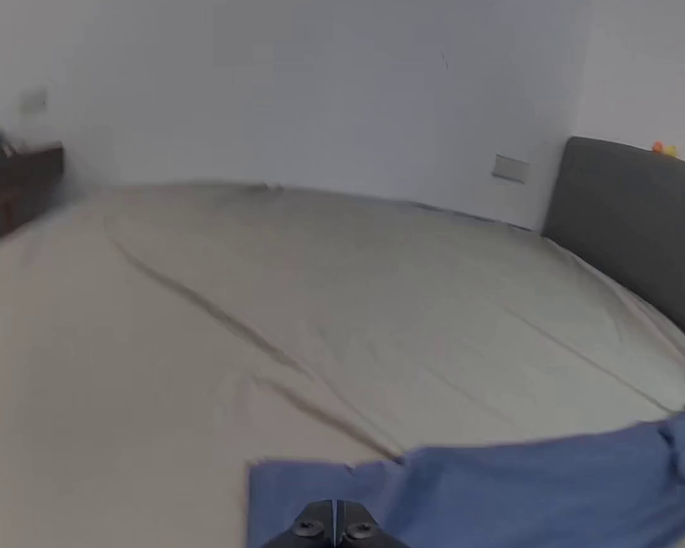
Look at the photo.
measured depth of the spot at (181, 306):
48.3cm
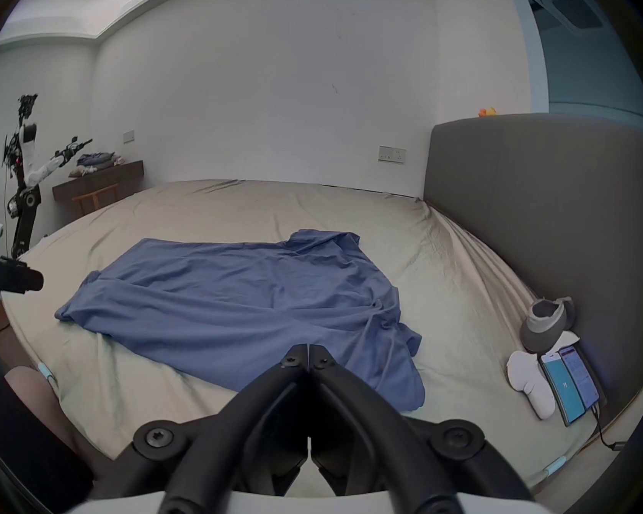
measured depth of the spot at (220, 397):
20.1cm
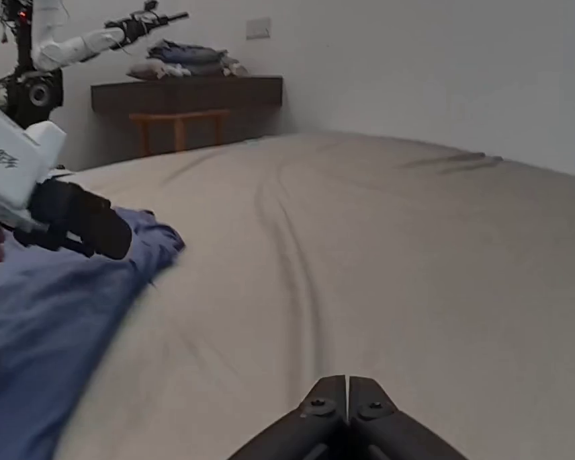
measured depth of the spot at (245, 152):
114.0cm
